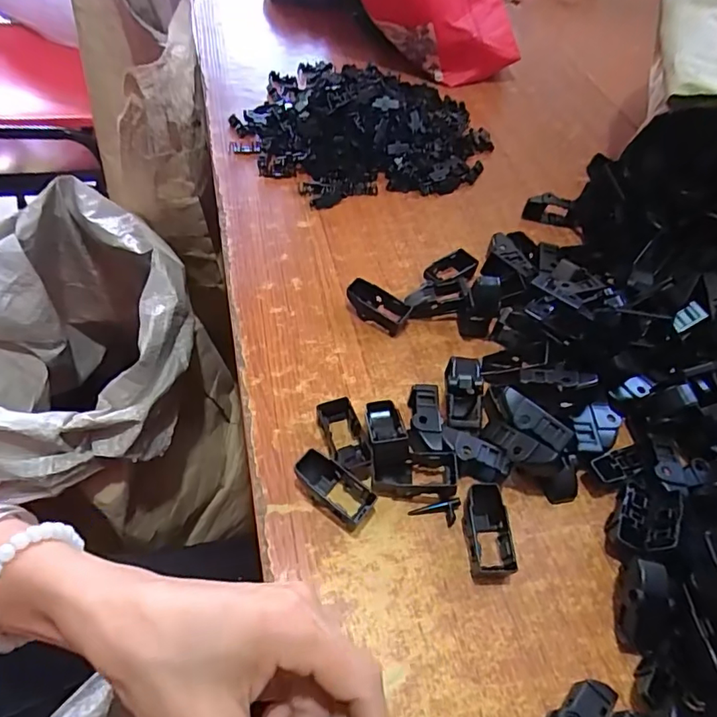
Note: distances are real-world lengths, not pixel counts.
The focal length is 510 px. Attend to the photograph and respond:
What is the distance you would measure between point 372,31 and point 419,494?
611 mm

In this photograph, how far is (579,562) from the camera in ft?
1.00

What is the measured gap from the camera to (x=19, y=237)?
1.887 feet

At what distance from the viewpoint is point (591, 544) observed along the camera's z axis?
1.025 ft

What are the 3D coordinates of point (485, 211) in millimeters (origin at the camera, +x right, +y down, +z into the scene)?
(121, -140, 488)

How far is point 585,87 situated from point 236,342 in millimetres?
563

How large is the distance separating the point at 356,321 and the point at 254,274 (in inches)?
3.62

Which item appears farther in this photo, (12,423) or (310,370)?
(12,423)

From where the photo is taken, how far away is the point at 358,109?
500 mm

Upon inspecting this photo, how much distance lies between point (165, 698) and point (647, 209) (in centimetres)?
47.7

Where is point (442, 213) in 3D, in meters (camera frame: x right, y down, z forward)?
(0.080, -0.137, 0.483)

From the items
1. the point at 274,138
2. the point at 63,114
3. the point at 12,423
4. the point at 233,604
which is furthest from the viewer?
the point at 63,114

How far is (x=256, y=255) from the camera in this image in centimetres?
42.5

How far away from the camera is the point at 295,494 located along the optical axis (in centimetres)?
31.3

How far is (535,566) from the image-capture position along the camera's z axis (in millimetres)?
300

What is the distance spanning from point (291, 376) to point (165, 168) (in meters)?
0.35

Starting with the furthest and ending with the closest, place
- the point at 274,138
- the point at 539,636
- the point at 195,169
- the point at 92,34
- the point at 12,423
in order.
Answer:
the point at 92,34
the point at 195,169
the point at 274,138
the point at 12,423
the point at 539,636

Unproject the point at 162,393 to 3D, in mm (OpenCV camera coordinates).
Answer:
(-193, 35, 504)

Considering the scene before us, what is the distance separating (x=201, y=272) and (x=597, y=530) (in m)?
0.57

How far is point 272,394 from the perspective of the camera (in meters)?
0.35

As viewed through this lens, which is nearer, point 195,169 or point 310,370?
point 310,370

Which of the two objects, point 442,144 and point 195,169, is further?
point 195,169

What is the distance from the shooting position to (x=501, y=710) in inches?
10.11
